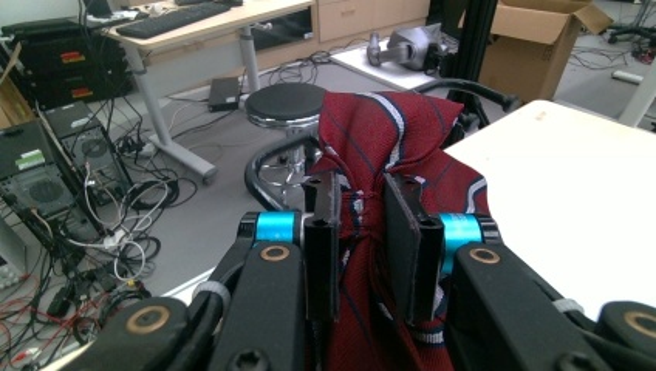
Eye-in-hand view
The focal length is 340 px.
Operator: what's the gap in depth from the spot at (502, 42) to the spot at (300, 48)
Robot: ~83.5cm.
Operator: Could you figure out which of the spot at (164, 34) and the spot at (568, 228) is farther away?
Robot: The spot at (164, 34).
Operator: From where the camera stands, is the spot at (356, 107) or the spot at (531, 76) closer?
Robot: The spot at (356, 107).
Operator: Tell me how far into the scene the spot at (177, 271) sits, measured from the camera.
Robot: ~116.9cm.
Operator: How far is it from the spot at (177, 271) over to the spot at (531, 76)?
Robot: ~199.5cm.
